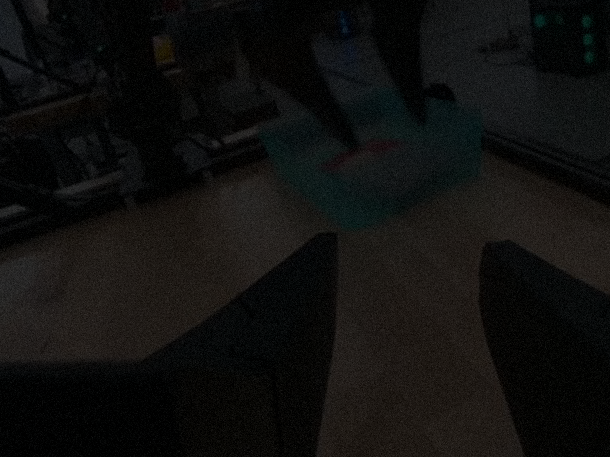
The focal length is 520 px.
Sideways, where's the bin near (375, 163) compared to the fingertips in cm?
left 0.1 centimeters
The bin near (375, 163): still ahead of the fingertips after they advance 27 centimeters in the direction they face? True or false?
true
